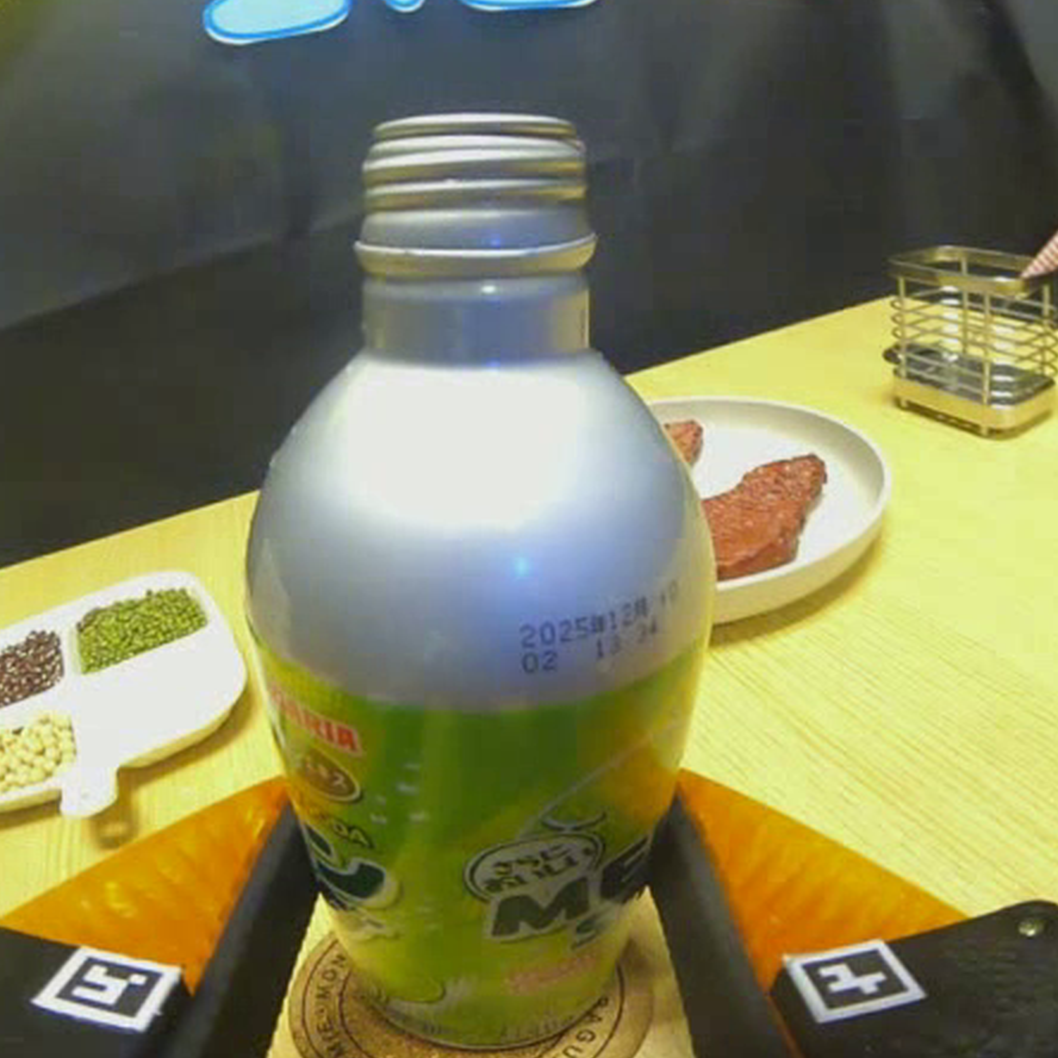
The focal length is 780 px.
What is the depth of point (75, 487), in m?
0.49
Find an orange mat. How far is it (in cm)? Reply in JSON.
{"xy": [156, 892], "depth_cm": 9.3}
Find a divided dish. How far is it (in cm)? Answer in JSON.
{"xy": [89, 687], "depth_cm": 26.9}
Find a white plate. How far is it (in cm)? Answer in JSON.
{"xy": [839, 511], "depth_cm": 30.4}
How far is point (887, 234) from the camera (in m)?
0.72
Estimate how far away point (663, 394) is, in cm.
51.1
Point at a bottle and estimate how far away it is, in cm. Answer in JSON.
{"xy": [477, 611], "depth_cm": 7.9}
